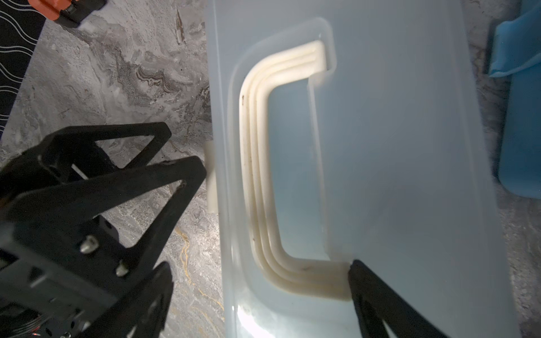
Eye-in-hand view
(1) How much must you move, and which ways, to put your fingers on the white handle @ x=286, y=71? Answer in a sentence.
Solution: The TCP reaches the white handle @ x=286, y=71 after a tool-frame translation of 1 cm right, 8 cm up and 6 cm forward.
